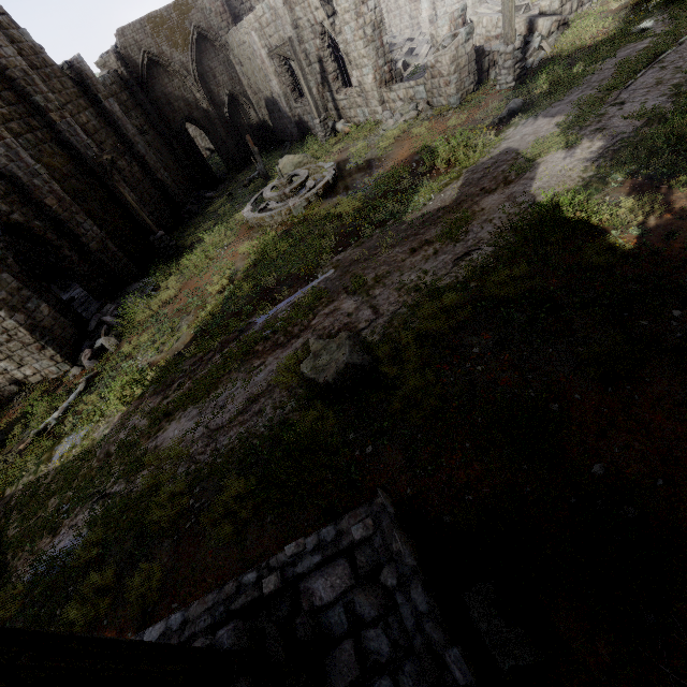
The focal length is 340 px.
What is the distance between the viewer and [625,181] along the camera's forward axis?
22.9ft

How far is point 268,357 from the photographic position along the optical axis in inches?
306

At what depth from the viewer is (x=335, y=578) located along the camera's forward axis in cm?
363

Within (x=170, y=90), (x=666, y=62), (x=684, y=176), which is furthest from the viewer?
(x=170, y=90)

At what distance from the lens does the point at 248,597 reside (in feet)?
12.4

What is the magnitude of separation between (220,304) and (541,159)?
953cm

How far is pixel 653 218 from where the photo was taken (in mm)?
5992

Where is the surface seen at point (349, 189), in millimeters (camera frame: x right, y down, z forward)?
(215, -5602, 12492)

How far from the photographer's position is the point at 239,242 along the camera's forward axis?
13.6 meters

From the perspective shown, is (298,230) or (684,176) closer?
(684,176)

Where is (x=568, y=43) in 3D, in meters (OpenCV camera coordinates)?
(8.55, -11.40, 13.05)

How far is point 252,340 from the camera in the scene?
838 cm

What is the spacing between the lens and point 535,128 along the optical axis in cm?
970

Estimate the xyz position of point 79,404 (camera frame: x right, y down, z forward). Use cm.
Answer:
(-768, 177, 1002)

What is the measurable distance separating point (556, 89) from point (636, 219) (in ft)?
23.8

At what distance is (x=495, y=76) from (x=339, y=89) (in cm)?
888

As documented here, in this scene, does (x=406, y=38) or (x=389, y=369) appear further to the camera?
(x=406, y=38)

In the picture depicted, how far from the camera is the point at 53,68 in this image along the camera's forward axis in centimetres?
1641

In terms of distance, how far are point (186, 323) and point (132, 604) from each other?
7456mm

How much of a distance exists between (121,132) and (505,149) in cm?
2082

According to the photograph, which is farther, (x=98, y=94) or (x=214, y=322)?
(x=98, y=94)

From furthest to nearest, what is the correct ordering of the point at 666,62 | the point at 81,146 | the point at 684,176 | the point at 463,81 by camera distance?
the point at 81,146 > the point at 463,81 > the point at 666,62 > the point at 684,176

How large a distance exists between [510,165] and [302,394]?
7852 millimetres
